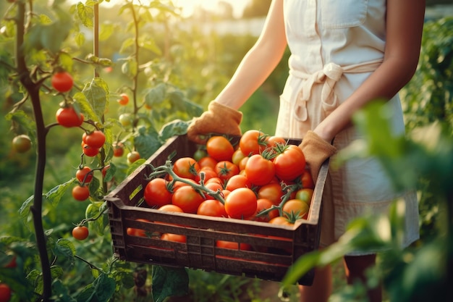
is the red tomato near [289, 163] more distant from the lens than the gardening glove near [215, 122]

No

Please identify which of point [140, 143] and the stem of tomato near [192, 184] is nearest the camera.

The stem of tomato near [192, 184]

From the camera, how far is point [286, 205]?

Around 1.30 m

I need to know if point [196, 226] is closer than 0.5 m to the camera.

No

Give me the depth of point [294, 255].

Around 1.18 m

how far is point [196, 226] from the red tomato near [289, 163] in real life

Around 0.26 m

